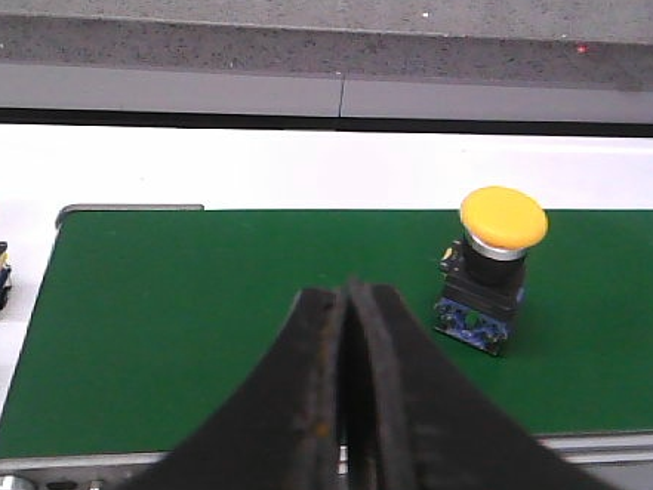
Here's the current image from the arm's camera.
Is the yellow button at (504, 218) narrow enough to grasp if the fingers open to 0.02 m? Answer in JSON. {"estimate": false}
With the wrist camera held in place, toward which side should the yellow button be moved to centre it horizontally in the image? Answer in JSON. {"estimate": "left"}
